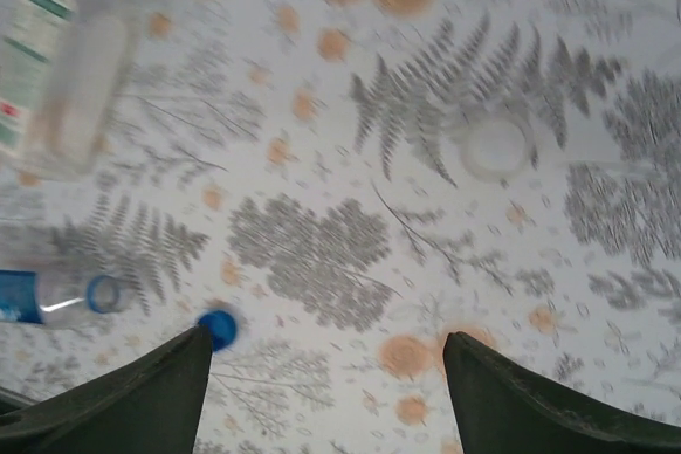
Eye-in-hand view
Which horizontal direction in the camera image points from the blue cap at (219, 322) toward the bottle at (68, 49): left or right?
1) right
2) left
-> 2)
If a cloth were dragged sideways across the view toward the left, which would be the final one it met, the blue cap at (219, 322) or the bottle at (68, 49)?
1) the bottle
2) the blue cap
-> 1)
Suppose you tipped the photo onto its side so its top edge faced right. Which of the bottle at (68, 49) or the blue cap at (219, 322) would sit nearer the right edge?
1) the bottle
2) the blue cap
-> 1)
